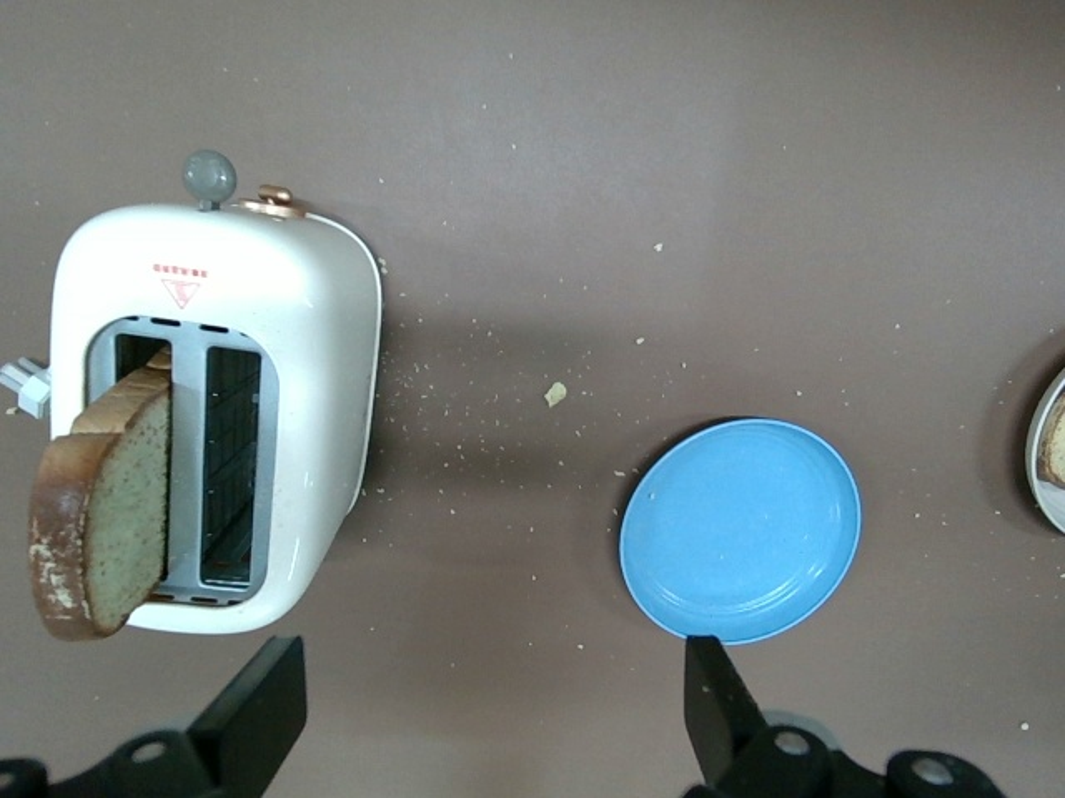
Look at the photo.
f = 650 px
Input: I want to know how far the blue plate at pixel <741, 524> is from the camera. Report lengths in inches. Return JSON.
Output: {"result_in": 20.8}
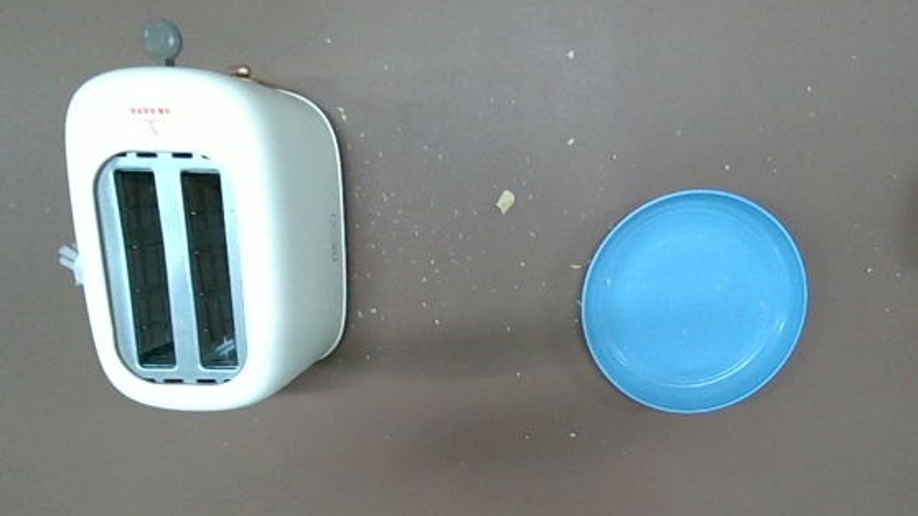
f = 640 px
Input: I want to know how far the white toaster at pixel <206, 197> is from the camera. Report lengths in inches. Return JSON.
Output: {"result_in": 16.7}
